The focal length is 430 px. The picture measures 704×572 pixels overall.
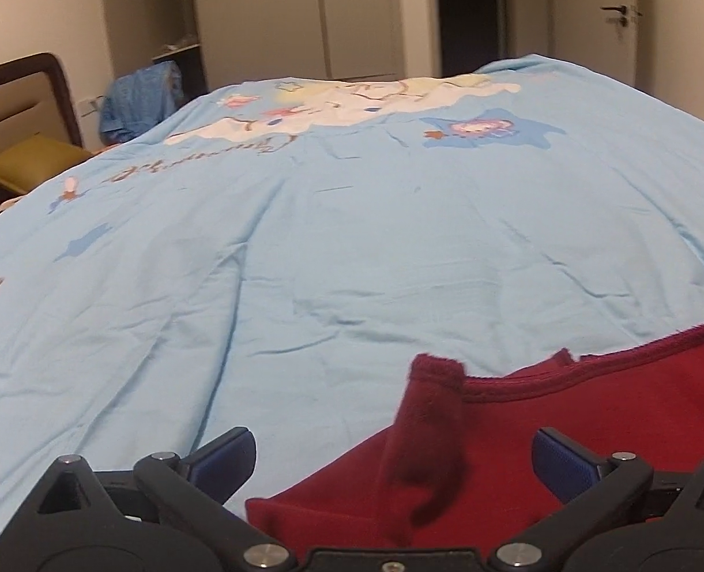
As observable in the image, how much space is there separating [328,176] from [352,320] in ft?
1.063

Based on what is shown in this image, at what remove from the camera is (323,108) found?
1066mm

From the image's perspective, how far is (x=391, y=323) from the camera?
0.297 metres

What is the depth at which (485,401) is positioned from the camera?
20.6 centimetres

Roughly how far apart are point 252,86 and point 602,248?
1450mm

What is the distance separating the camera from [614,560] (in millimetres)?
47

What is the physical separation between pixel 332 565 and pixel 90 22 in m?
2.889

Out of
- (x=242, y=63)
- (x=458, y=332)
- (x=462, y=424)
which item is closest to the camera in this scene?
(x=462, y=424)

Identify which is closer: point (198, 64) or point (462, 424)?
point (462, 424)

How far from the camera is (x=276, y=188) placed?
1.818 feet

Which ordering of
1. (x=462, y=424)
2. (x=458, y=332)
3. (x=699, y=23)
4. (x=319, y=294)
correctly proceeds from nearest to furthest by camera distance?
(x=462, y=424), (x=458, y=332), (x=319, y=294), (x=699, y=23)

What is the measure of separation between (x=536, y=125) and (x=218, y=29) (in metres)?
2.449

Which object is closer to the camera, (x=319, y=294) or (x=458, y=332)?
(x=458, y=332)

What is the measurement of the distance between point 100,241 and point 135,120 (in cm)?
207.5

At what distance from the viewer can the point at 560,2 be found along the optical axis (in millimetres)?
2032

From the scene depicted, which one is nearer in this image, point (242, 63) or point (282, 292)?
point (282, 292)

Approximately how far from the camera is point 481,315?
295 millimetres

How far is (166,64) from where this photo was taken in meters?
2.123

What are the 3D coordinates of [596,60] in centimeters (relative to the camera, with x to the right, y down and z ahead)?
(129.8, -129.2, 187.7)

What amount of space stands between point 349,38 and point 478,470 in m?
2.728

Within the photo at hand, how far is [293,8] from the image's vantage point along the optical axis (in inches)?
88.98

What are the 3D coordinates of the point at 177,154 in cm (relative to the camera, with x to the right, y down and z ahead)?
(-39.5, -29.9, 88.7)

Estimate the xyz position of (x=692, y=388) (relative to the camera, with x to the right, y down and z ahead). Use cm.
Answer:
(19.3, 5.5, 18.5)
